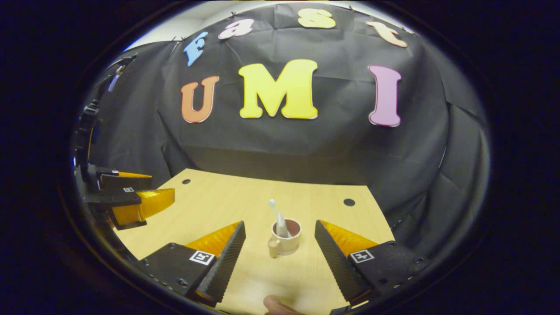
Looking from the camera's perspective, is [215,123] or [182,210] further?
[215,123]

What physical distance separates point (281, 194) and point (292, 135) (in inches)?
11.73

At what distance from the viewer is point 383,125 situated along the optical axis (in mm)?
459

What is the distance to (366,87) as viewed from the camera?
1.372ft

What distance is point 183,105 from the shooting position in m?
0.672

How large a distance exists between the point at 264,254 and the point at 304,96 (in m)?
0.650

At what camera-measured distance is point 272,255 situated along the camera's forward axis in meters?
0.293

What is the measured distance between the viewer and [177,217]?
0.399 metres

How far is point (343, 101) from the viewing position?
47.6 centimetres

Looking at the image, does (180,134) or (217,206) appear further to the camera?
(180,134)

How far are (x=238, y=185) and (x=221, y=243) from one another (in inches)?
23.18

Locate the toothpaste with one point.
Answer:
[281,227]

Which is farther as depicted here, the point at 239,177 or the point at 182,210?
the point at 239,177

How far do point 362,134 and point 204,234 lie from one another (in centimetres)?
74.1

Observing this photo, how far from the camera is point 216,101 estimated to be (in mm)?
634

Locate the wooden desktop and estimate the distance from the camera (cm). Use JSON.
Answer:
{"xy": [210, 210], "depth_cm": 47.2}

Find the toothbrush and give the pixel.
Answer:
(274,210)

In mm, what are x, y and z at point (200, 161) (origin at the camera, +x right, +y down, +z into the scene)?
(-508, 1, 783)

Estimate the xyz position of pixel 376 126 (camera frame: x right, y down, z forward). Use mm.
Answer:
(404, -169, 474)

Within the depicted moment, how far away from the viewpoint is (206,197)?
0.549m
